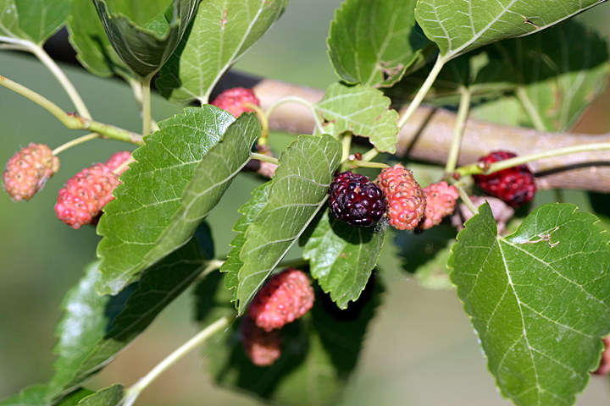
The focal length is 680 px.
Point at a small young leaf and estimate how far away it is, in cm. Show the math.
Position in the image: (153, 192)
Endpoints: (97, 288), (204, 106)
Size in pixels = sqrt((204 - 97)^2 + (288 - 106)^2) = 211 px
True size: about 4.5 cm
Depth = focal length * true size / size in pixels = 680 * 4.5 / 211 = 14.5 cm
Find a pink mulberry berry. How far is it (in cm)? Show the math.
Position in the image: (402, 197)
Endpoints: (394, 165), (412, 229)
Size in pixels = sqrt((412 - 394)^2 + (229 - 165)^2) = 66 px
True size: about 1.5 cm
Depth = focal length * true size / size in pixels = 680 * 1.5 / 66 = 15.5 cm
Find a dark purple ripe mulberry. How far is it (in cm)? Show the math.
Position in the image: (356, 200)
Endpoints: (333, 182), (380, 218)
Size in pixels = sqrt((380 - 333)^2 + (218 - 182)^2) = 59 px
True size: about 1.3 cm
Depth = focal length * true size / size in pixels = 680 * 1.3 / 59 = 15.0 cm
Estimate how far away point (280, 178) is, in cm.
13.1
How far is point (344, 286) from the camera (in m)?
0.158
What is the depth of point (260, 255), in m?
0.135
